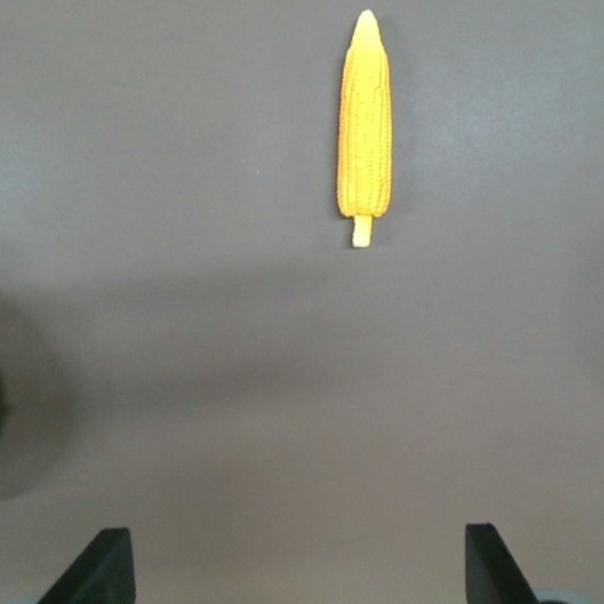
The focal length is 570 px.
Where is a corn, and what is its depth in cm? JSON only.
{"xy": [364, 119], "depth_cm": 50.3}
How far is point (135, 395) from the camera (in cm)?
61.1
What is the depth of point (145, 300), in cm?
58.7
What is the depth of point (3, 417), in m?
0.62
